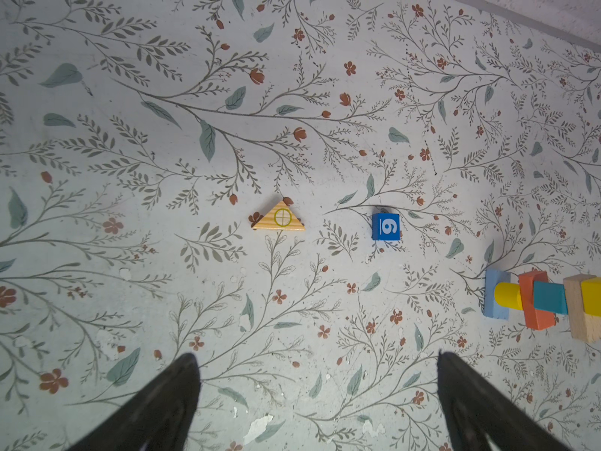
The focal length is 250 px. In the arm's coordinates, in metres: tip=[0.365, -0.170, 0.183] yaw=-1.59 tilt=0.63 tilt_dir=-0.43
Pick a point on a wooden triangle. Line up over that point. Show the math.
Wooden triangle: at (280, 220)
Spot straight below the gripper: (271, 293)
Error right in the picture ≈ 0.008 m
Error up in the picture ≈ 0.072 m
Picture right, in the arm's axes = (cos(yaw), sin(yaw)) = (cos(-1.59), sin(-1.59)) = (-0.019, -1.000)
Picture up, in the arm's axes = (-sin(yaw), cos(yaw)) = (1.000, -0.019)
Move = error right × picture right + error up × picture up = 0.008 × (-0.019, -1.000) + 0.072 × (1.000, -0.019) = (0.072, -0.009) m
Goal = tip + move = (0.365, -0.170) + (0.072, -0.009) = (0.437, -0.179) m
Distance to move = √(0.072² + (-0.009)²) = 0.073 m
Lined up before moving (within 0.02 m)? 0.073 ≥ 0.02, so no
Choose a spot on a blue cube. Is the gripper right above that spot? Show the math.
Blue cube: at (385, 221)
Spot straight below the gripper: (271, 293)
Error right in the picture ≈ 0.132 m
Error up in the picture ≈ 0.074 m
Picture right, in the arm's axes = (cos(yaw), sin(yaw)) = (cos(-1.59), sin(-1.59)) = (-0.019, -1.000)
Picture up, in the arm's axes = (-sin(yaw), cos(yaw)) = (1.000, -0.019)
Move = error right × picture right + error up × picture up = 0.132 × (-0.019, -1.000) + 0.074 × (1.000, -0.019) = (0.071, -0.133) m
Goal = tip + move = (0.365, -0.170) + (0.071, -0.133) = (0.436, -0.303) m
Distance to move = √(0.071² + (-0.133)²) = 0.151 m
Lined up (within 0.02 m)? 0.151 ≥ 0.02, so no
